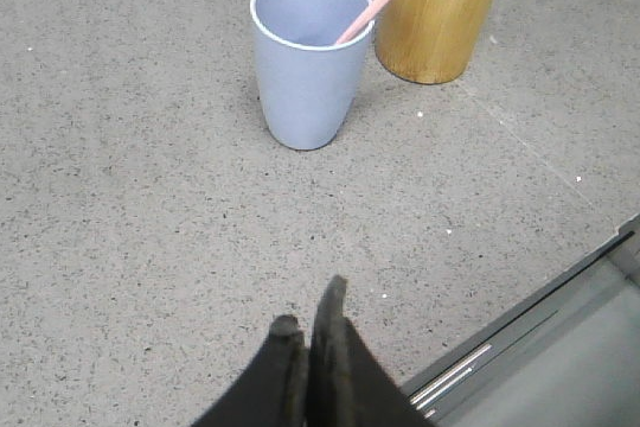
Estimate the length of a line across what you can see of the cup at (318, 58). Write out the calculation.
True span ≈ 6.9 cm
Opposite edges: (256, 64), (365, 54)
Span in pixels = √((365 - 256)² + (64 - 54)²) = 109 px
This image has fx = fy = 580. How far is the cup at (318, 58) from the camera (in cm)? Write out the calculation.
Depth = focal length · true span / span in pixels = 580 · 6.9 / 109 = 36.7 cm
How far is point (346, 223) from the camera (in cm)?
40.4
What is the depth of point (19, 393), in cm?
32.2
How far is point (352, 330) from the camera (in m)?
0.111
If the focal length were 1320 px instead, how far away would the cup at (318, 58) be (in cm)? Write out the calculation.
Depth = focal length · true span / span in pixels = 1320 · 6.9 / 109 = 83.6 cm
